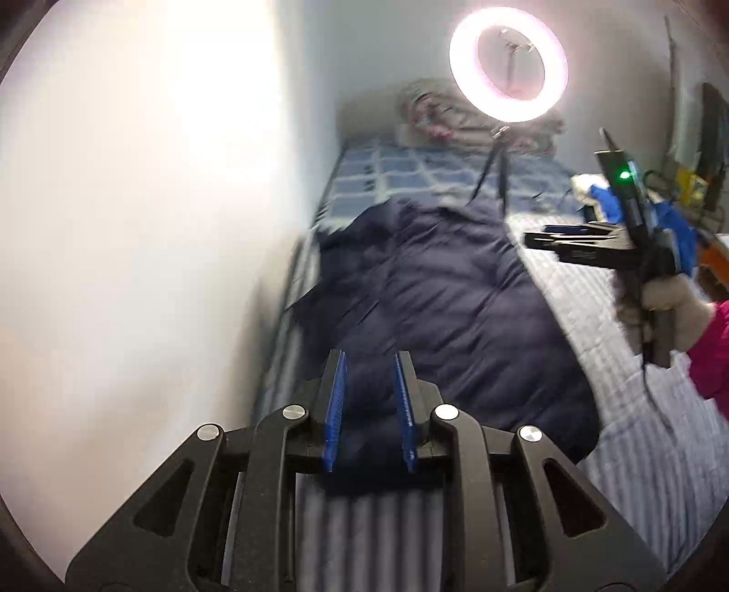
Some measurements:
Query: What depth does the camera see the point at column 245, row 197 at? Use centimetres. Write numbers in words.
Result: thirty-three centimetres
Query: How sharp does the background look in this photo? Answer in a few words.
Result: Soft and blurry
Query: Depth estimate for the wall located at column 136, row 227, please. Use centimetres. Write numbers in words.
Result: fifteen centimetres
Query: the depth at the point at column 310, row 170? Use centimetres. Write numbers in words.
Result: sixty-three centimetres
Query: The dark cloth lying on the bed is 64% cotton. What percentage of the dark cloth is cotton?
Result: The dark cloth is 64% cotton.
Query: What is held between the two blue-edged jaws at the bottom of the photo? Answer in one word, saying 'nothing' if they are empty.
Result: Nothing
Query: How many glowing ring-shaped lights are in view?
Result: There is one glowing ring-shaped light.
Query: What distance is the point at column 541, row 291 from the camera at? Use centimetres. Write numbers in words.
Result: thirty-two centimetres
